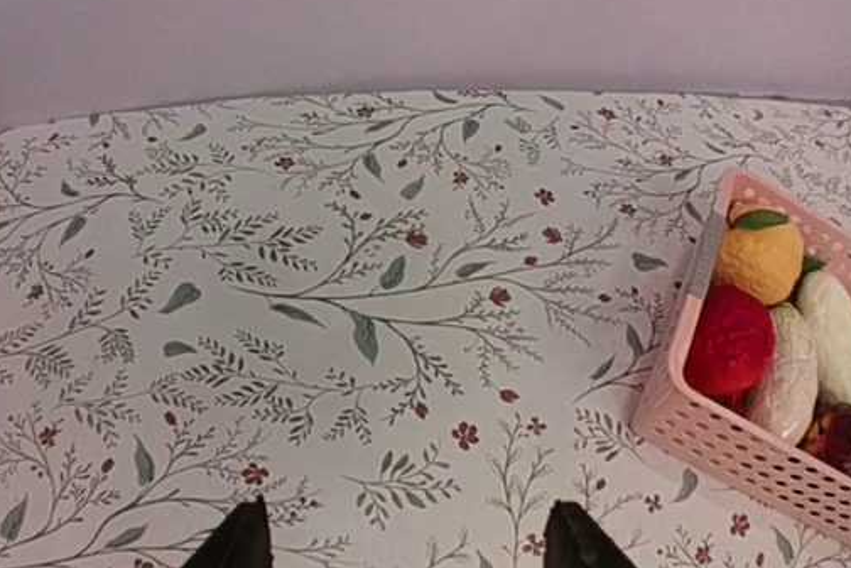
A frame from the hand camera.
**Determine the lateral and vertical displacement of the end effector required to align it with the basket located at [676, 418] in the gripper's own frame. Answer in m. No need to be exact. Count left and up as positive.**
[-0.16, -0.14]

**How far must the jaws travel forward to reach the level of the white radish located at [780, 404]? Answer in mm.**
167

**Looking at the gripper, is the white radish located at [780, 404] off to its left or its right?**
right

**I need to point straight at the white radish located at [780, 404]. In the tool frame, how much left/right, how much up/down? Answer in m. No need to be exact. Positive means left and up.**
[-0.24, -0.14]

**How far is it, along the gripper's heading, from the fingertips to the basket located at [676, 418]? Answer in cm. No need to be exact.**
16

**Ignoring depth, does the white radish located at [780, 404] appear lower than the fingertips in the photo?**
no

